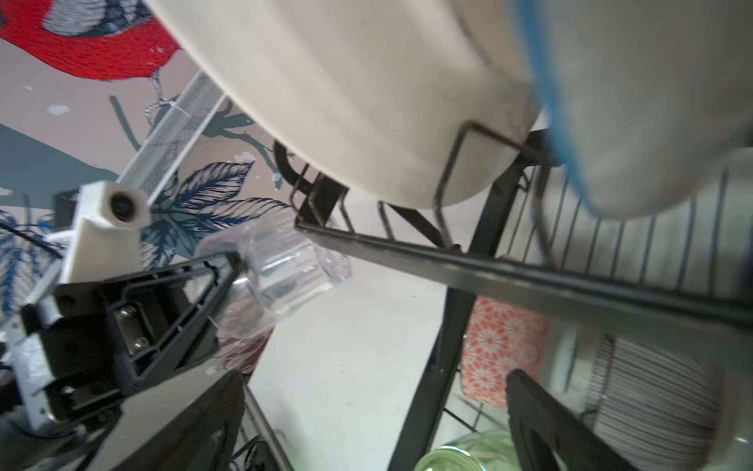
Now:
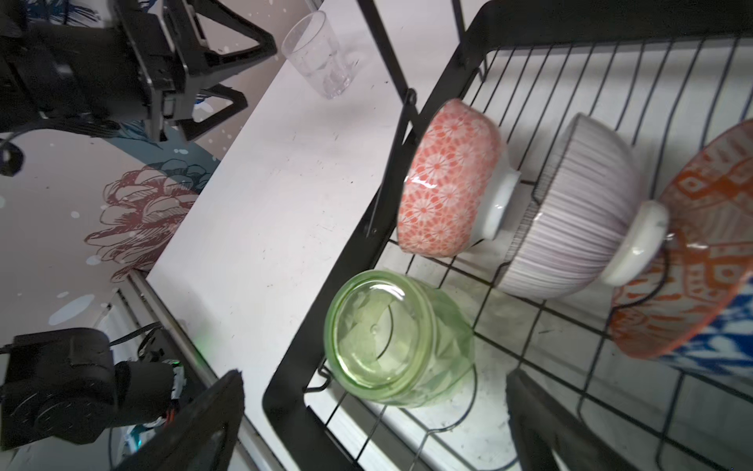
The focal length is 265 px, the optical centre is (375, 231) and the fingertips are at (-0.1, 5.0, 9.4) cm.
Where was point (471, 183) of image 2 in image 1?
[527, 355]
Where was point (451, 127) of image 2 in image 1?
[497, 302]
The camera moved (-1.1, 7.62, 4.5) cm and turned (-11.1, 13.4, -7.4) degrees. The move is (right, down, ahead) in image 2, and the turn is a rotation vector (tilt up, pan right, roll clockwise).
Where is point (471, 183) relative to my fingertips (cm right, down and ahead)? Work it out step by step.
Same point in image 1: (527, 355)
Lens distortion: small, but non-square pixels can throw off triangulation
Depth: about 16.0 cm
Right of the camera: about 5.9 cm
Down from the camera: about -2.7 cm
Offset = (right, down, depth) - fingertips = (5.9, -2.7, 16.0) - (-0.1, 5.0, 9.4) = (6.0, -7.7, 6.6) cm
If I closed now, would that point be between the fingertips? no
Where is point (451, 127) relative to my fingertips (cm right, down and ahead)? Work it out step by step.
Same point in image 1: (497, 302)
Lens distortion: small, but non-square pixels can throw off triangulation
Depth: about 16.3 cm
Right of the camera: about 4.7 cm
Down from the camera: about -6.0 cm
Offset = (right, down, depth) - fingertips = (4.7, -6.0, 16.3) - (-0.1, 5.0, 9.4) = (4.8, -11.0, 6.9) cm
If I closed now, would that point be between the fingertips? no
